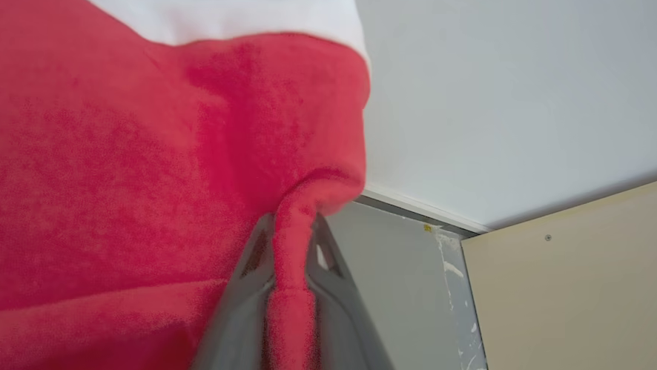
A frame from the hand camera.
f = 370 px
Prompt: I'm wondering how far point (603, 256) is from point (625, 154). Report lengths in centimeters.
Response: Approximately 15.5 centimetres.

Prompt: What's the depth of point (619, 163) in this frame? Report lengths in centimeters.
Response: The depth is 52.6 centimetres.

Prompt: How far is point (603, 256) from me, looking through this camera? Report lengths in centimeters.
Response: About 55.1 centimetres from the camera.

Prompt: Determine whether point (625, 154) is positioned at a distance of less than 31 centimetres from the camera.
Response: no

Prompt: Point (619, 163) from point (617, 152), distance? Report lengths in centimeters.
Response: About 3.9 centimetres.

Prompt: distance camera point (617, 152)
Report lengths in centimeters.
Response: Estimated at 49.9 centimetres.

